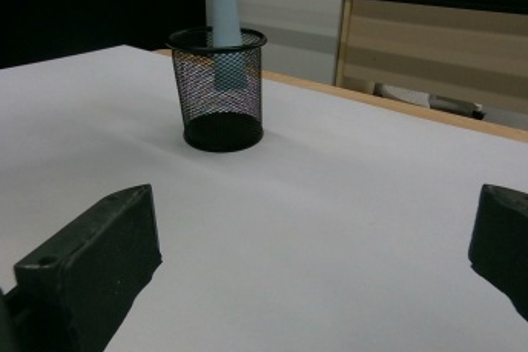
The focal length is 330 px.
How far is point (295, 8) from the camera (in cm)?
150.1
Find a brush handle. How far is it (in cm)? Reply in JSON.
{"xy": [224, 20], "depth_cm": 29.9}
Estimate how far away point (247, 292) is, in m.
0.190
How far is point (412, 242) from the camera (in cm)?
22.9
